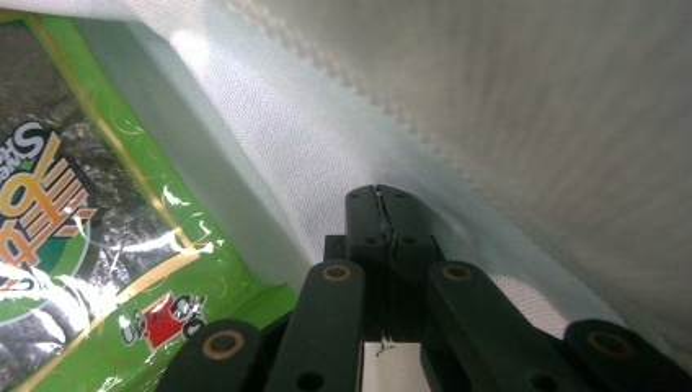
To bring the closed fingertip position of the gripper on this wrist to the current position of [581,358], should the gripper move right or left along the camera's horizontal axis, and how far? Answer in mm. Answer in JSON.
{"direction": "right", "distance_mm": 28}

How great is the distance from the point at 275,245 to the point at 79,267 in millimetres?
57

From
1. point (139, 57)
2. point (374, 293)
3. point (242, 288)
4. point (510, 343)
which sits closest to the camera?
point (510, 343)

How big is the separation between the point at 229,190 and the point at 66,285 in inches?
2.07

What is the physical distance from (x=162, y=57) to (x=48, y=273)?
0.08m

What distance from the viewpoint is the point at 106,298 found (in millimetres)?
98

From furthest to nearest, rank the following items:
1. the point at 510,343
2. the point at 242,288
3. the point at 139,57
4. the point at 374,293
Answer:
the point at 139,57, the point at 242,288, the point at 374,293, the point at 510,343

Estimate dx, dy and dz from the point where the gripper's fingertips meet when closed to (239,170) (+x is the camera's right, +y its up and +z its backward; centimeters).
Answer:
(-4.6, 1.7, -1.3)

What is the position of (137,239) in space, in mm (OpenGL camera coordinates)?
(-59, -12, -101)

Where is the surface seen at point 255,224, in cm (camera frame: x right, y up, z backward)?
(-3.1, -1.0, -12.4)

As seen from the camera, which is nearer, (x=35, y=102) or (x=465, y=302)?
(x=465, y=302)

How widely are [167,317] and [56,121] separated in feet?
0.21

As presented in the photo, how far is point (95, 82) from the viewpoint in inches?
4.11

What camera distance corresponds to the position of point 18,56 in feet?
0.34

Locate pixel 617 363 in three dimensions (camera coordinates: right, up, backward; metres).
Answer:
(0.042, -0.026, -0.054)

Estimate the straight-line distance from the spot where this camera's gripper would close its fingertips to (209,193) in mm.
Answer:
57

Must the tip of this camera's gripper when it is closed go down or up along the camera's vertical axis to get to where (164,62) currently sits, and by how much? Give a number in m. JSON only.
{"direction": "up", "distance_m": 0.055}

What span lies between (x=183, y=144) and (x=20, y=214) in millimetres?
48

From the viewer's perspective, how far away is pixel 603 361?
54 millimetres

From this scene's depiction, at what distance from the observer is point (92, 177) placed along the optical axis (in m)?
0.10

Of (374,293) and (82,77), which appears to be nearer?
(374,293)

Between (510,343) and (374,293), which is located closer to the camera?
(510,343)

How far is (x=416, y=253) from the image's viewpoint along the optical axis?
0.262 ft

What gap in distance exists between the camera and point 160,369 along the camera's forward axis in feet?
0.32

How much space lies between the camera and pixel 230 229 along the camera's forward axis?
0.401 feet

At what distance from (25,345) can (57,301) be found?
0.042ft

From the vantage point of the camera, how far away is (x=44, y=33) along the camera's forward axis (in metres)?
0.10
